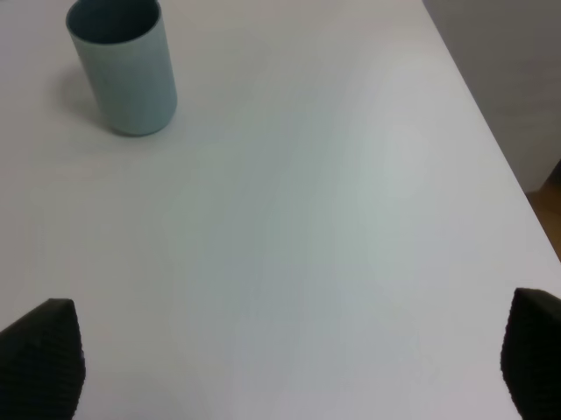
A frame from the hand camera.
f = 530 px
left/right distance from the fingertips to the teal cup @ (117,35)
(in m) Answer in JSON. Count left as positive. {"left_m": 0.128}
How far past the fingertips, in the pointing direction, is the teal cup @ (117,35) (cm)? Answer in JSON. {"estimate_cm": 37.5}
